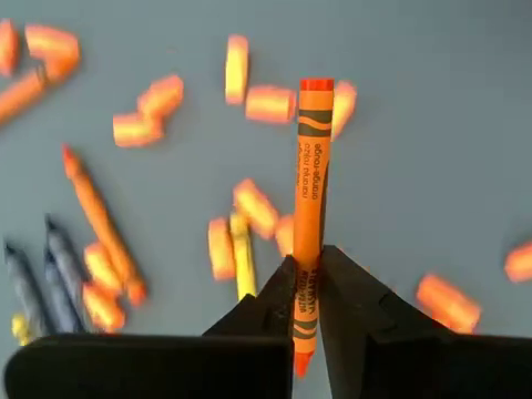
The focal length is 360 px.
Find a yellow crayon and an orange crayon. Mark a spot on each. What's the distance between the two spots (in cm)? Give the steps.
Yellow crayon: pixel (238, 222), depth: about 17.1 cm
Orange crayon: pixel (270, 103), depth: about 17.1 cm
Difference in the image plane: about 5.9 cm
Depth difference = 17.1 - 17.1 = 0.0 cm
Distance = sqrt(difference in the image plane^2 + depth difference^2) = sqrt(5.9^2 + 0.0^2) = 5.9 cm
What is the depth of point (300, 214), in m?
0.094
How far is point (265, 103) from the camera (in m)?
0.172
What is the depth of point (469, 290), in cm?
15.9
